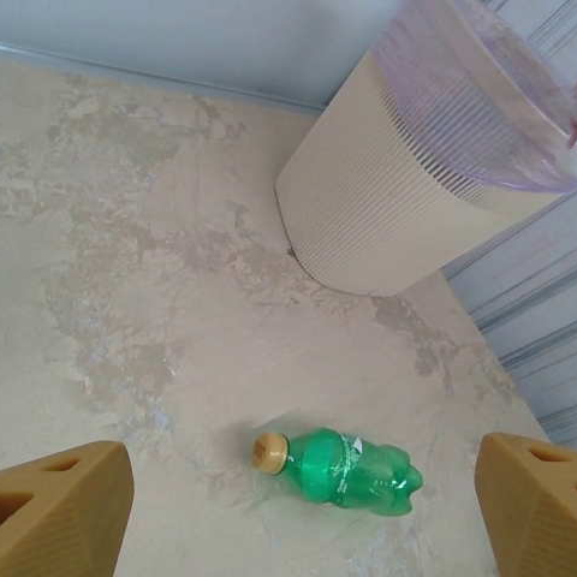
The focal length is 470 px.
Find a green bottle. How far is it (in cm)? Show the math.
Pixel: (346, 471)
Endpoints: (328, 501), (346, 435)
Span in the image = sqrt((346 - 328)**2 + (501 - 435)**2) = 68 px
True span ~ 5.4 cm
Depth = focal length * true span / span in the image = 470 * 5.4 / 68 = 37.3 cm
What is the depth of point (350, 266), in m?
0.547
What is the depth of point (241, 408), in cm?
42.2
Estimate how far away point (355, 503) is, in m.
0.390
